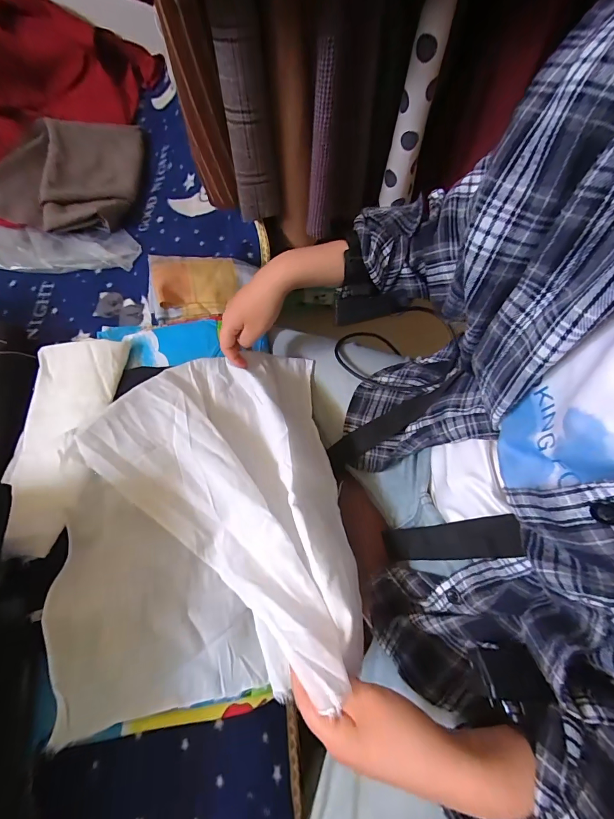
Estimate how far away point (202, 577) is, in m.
0.355
